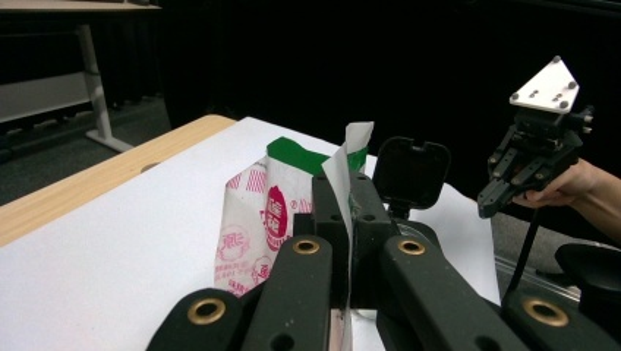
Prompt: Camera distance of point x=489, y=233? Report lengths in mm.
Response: Estimated at 473 mm.

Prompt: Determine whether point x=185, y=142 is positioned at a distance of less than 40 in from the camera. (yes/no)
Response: yes

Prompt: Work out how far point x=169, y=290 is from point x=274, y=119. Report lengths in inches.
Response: 56.1 in

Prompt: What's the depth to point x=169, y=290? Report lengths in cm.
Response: 32.2 cm.

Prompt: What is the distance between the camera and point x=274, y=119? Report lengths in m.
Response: 1.684 m from the camera.

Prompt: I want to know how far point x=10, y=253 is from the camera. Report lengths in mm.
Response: Roughly 330 mm.

